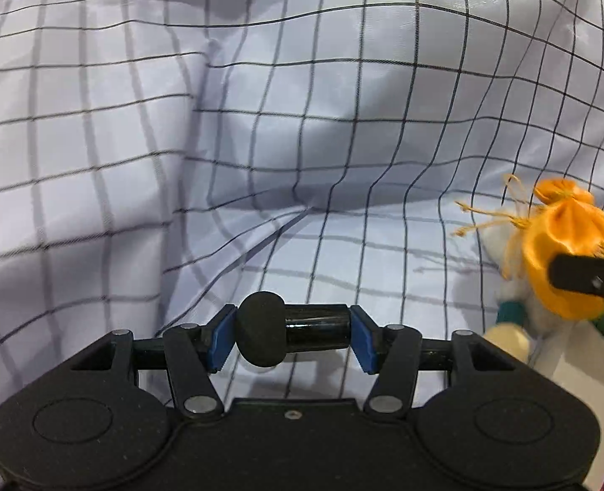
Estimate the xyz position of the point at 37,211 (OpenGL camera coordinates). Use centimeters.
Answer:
(-9.7, 1.2, -8.4)

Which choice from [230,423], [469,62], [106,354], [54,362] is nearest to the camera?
[230,423]

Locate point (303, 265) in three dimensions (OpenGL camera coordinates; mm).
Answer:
(1, -13, -209)

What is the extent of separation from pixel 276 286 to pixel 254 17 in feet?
0.707

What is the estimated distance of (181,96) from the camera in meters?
0.145

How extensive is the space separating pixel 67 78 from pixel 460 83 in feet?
0.837

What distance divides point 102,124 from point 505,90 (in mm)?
291

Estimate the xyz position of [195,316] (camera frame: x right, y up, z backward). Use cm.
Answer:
(-6.0, -4.0, -16.6)

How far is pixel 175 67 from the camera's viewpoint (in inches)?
5.81

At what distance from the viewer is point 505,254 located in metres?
0.211

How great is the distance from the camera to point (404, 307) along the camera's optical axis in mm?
198

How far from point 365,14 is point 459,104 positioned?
10.2cm

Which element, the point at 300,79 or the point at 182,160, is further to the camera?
the point at 300,79

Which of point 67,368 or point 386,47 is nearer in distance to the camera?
point 67,368

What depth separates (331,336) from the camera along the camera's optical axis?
0.134 metres

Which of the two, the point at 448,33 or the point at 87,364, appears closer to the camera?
the point at 87,364

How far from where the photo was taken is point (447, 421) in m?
0.052

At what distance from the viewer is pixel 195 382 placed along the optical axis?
0.223ft

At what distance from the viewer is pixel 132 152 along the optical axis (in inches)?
4.69

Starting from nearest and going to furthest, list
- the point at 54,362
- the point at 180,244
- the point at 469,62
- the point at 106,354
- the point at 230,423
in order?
the point at 230,423
the point at 106,354
the point at 54,362
the point at 180,244
the point at 469,62

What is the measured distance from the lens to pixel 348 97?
201mm

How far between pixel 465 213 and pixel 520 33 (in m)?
0.167

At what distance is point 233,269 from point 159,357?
4.04 inches
